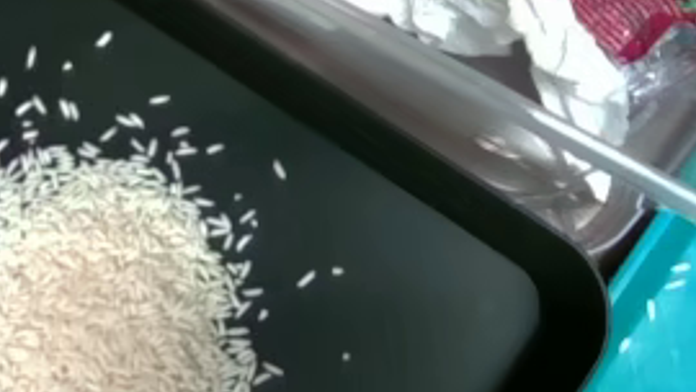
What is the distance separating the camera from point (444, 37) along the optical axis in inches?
9.60

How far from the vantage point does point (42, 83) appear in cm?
27.8

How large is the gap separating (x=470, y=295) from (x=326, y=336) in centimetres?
4.8

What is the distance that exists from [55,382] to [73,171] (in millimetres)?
69

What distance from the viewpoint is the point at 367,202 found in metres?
0.272

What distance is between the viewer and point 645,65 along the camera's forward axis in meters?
0.219

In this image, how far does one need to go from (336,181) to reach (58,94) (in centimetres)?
9.9

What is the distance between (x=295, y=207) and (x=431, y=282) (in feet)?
0.164

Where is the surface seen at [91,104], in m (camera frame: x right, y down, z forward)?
(-0.086, -0.031, 0.276)

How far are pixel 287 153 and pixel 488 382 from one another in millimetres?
97

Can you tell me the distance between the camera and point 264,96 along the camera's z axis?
0.275 m

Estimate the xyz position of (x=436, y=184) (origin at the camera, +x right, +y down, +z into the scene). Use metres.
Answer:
(0.027, -0.004, 0.259)

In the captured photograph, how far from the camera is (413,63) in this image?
19.2 cm

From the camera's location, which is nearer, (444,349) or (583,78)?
(583,78)

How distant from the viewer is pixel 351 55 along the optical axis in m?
0.259

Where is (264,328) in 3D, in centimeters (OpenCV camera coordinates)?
(-2.7, 4.3, 26.9)

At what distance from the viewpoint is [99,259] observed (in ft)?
0.891

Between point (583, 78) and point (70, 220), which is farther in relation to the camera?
point (70, 220)

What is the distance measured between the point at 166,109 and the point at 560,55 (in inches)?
5.11

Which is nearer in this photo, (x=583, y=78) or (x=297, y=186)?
(x=583, y=78)

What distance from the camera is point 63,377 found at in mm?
268
